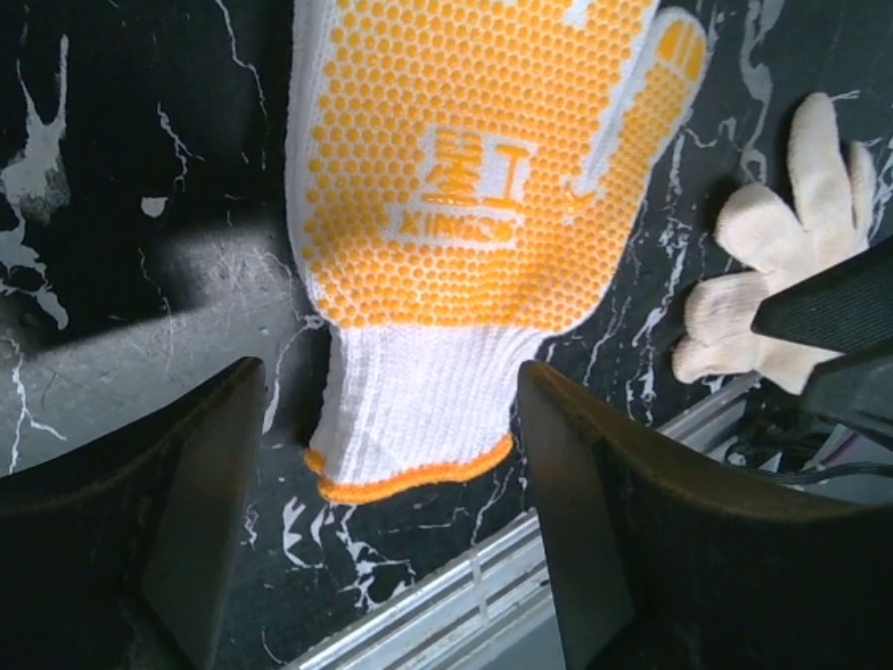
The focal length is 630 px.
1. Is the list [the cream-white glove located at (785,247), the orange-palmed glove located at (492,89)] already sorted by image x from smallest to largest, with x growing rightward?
no
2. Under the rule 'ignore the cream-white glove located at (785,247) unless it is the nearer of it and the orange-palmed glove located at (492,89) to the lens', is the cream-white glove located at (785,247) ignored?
yes
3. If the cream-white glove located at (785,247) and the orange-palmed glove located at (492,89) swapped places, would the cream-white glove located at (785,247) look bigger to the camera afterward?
yes
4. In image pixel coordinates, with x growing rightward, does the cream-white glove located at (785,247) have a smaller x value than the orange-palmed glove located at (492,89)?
no
